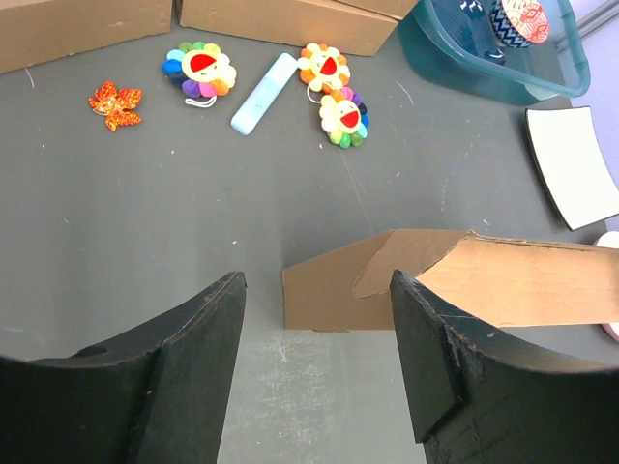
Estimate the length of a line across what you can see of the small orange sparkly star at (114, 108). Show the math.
Real span ≈ 4.3 cm
Opposite edges: (114, 131), (116, 86)
Span in the image = sqrt((116 - 114)^2 + (131 - 86)^2) = 45 px
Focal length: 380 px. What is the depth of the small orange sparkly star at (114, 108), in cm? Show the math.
Depth = focal length * real span / span in the image = 380 * 4.3 / 45 = 36.3 cm
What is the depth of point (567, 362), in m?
0.06
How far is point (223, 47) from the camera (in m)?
0.42
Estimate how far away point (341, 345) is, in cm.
39.9
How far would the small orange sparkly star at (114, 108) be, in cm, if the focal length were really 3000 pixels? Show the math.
Depth = focal length * real span / span in the image = 3000 * 4.3 / 45 = 286.7 cm
